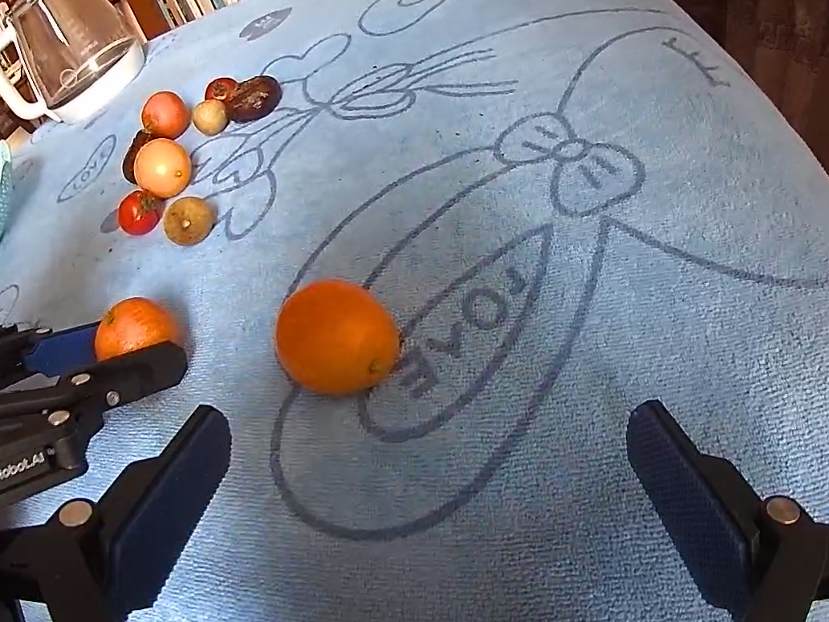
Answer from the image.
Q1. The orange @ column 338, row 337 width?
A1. 4.1 cm.

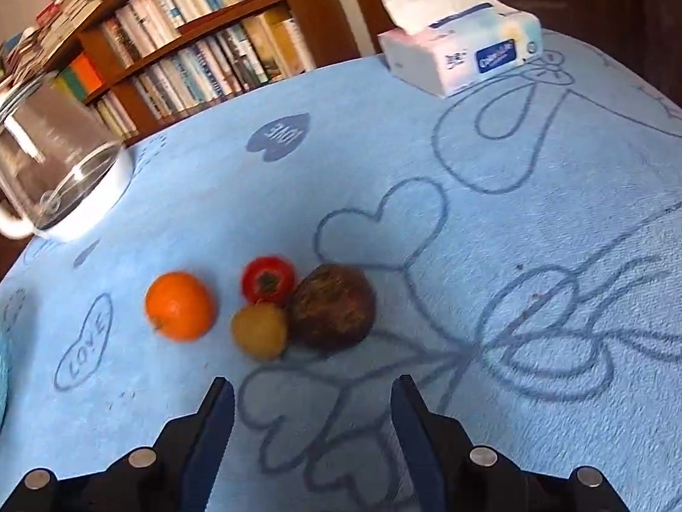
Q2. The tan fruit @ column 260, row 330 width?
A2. 2.6 cm.

